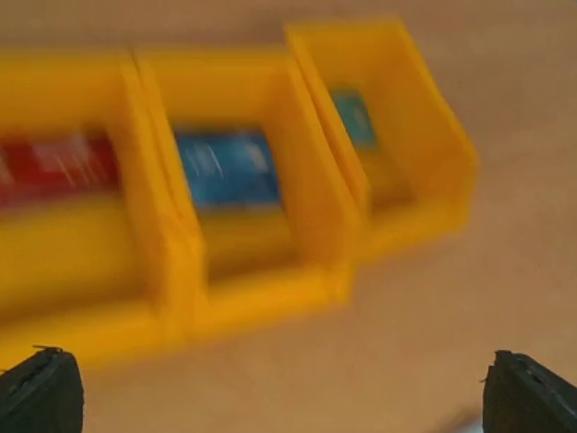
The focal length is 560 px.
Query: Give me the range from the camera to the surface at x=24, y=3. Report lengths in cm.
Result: Depth: 43.8 cm.
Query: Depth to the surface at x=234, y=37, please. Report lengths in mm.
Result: Estimated at 508 mm.
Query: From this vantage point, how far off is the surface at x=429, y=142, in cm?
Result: Roughly 47.4 cm from the viewpoint.
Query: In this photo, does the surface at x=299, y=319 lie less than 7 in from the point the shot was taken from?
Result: No.
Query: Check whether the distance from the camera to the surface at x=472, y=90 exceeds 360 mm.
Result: Yes.
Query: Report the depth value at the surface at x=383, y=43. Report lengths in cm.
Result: Approximately 48.2 cm.
